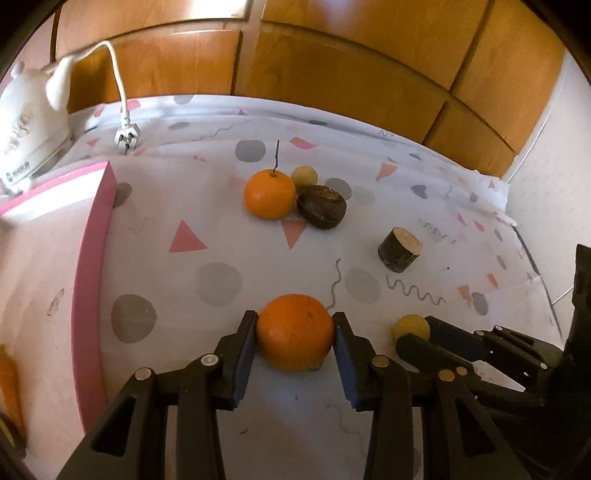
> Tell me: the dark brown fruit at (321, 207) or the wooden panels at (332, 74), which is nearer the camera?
dark brown fruit
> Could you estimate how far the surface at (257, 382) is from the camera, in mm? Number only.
104
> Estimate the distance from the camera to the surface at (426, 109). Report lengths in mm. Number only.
318
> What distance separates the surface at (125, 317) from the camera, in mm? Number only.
100
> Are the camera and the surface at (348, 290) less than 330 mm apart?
yes
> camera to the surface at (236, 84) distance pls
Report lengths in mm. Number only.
272
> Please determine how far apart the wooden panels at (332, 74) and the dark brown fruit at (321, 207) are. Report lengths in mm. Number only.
274
